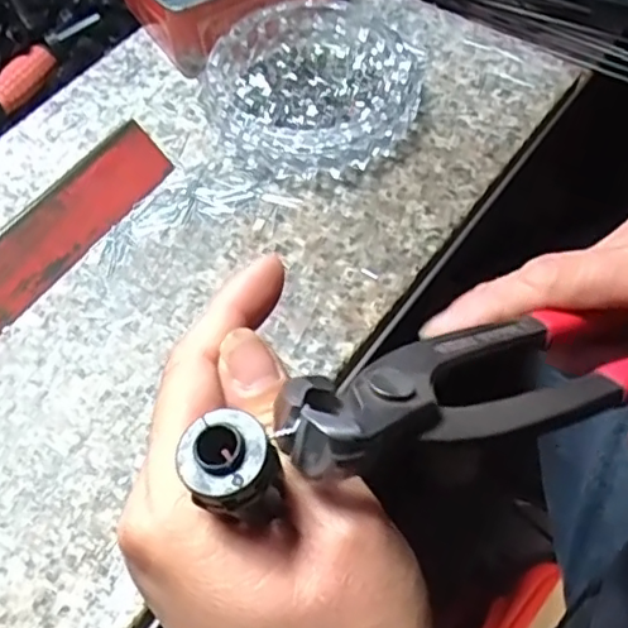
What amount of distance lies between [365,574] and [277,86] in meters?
0.343

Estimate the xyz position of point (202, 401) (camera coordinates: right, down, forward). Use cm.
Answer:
(-2.6, 2.1, 17.4)

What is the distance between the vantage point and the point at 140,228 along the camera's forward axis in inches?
15.79

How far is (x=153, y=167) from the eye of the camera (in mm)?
416

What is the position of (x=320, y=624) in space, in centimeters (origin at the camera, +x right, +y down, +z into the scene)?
(0.1, 6.5, 15.3)

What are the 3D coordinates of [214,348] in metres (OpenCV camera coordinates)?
(-0.025, 0.008, 0.180)

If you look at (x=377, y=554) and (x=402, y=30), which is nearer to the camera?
(x=377, y=554)

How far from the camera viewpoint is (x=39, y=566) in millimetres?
310

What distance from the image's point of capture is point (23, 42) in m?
0.458

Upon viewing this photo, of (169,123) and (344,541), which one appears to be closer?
(344,541)

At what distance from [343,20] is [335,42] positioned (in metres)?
0.013

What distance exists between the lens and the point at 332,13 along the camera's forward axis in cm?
44.6

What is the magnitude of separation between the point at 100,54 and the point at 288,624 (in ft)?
1.386

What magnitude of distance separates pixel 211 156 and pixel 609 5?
28.1 cm

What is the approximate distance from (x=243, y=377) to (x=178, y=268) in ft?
0.713

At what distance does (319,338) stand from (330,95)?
0.527 feet

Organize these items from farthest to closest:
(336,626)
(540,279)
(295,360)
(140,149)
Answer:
(140,149) > (295,360) > (540,279) > (336,626)

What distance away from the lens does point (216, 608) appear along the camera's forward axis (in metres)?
0.152

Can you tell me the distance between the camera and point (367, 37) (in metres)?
0.445

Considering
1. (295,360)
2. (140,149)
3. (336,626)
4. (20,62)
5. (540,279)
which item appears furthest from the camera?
(20,62)

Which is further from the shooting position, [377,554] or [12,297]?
[12,297]

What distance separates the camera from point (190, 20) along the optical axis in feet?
1.404

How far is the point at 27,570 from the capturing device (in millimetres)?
310
